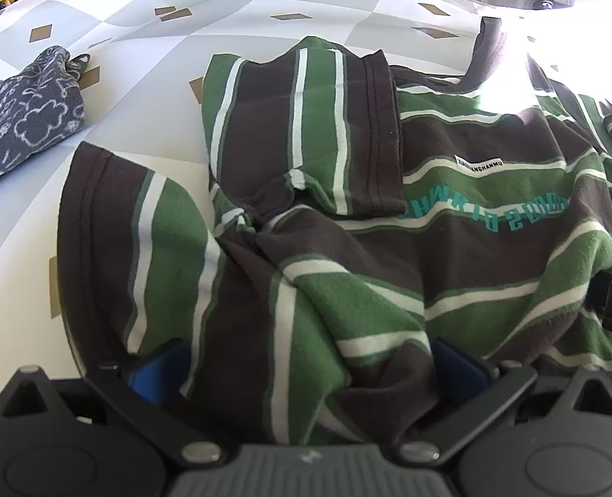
[INFO] shallower of the grey-and-white chequered cloth located at (x=143, y=45) and the spot at (x=377, y=336): the spot at (x=377, y=336)
[INFO] estimated depth of the spot at (x=425, y=267): 6.7 inches
[INFO] proximity winner the spot at (x=482, y=290) vs the spot at (x=464, y=16): the spot at (x=482, y=290)
